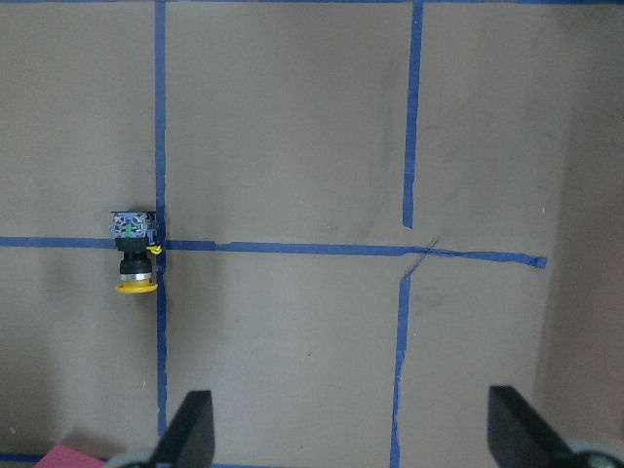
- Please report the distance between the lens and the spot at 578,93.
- Roughly 41.9 centimetres
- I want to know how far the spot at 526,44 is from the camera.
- Roughly 41.7 centimetres
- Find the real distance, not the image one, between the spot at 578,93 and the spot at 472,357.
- Roughly 27.0 centimetres
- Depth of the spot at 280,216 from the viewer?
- Roughly 44.3 centimetres
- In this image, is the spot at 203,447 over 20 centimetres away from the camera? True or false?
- False
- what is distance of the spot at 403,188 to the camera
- Roughly 43.5 centimetres
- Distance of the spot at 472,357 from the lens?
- Roughly 44.8 centimetres
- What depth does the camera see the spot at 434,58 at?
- Roughly 42.2 centimetres
